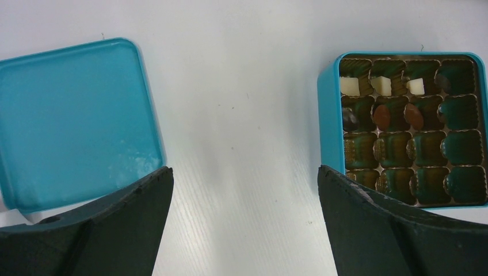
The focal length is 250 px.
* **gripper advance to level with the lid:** 107 mm
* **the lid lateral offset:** Left by 202 mm
